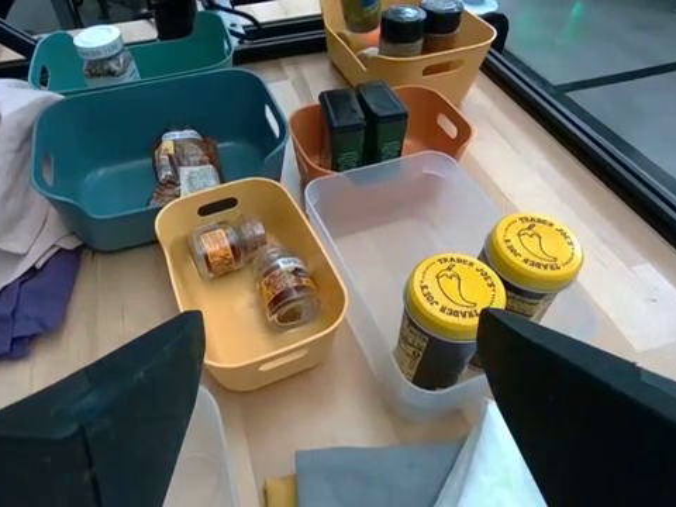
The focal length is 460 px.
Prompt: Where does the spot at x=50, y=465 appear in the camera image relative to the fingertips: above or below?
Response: below

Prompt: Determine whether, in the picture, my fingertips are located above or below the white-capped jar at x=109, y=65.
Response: below

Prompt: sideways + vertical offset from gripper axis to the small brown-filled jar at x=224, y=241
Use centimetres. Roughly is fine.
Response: left by 7 centimetres, then down by 6 centimetres

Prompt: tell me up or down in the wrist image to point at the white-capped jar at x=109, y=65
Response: up

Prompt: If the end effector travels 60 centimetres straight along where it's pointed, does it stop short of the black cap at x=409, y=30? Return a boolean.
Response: false

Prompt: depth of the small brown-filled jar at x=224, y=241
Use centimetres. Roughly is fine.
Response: 36 centimetres

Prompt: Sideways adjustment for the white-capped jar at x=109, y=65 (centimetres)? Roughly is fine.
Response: left by 19 centimetres

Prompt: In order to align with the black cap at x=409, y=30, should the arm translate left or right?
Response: right

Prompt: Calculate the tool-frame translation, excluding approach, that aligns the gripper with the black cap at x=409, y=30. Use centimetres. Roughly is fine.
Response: right by 10 centimetres, then up by 10 centimetres

